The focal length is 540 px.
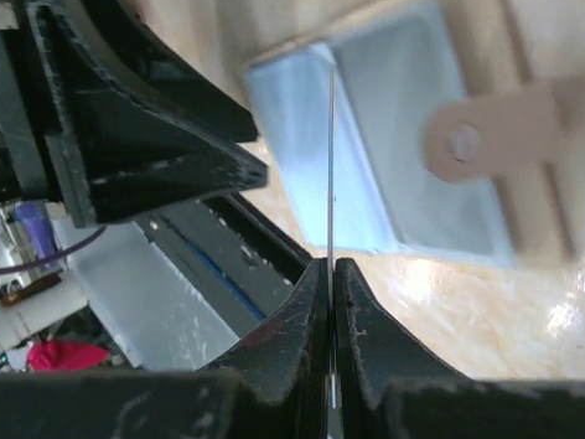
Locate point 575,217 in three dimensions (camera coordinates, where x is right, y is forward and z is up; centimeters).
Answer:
(9.1, 16.3, 0.0)

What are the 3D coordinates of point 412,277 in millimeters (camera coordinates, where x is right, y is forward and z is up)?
(56, 245, -27)

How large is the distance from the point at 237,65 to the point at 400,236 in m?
0.130

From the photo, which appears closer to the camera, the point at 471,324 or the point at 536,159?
the point at 536,159

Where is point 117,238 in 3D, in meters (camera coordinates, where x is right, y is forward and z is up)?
(-0.203, 0.652, -0.022)

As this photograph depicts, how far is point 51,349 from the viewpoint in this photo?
286.1cm

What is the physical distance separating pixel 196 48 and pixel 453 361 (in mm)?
220

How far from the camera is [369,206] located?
0.230m

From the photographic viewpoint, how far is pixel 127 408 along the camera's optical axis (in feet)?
0.111

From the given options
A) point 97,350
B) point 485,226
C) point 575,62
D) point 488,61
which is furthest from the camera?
point 97,350

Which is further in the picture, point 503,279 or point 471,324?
point 471,324

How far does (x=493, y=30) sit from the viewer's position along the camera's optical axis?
0.157m

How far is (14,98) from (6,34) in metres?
0.023

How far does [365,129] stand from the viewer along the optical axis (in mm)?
211

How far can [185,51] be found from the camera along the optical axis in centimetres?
32.4

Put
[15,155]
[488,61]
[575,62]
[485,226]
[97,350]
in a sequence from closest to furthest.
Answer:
1. [575,62]
2. [488,61]
3. [485,226]
4. [15,155]
5. [97,350]

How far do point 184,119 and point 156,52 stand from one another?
5.1 cm

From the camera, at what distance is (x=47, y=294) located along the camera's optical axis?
1.020 m

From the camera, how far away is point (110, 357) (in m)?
3.230

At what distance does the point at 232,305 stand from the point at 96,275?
483 mm

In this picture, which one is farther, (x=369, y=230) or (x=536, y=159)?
(x=369, y=230)

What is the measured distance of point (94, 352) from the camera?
9.905ft

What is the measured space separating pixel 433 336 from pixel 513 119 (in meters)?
0.124
